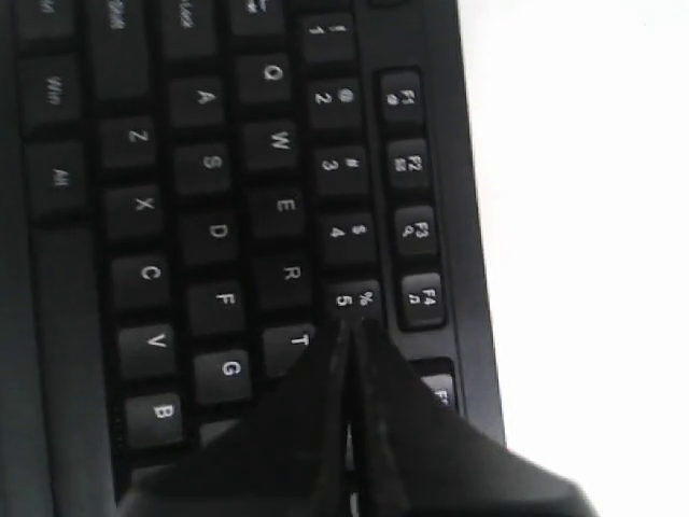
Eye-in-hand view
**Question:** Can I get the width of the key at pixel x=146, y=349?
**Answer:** ~0.014 metres

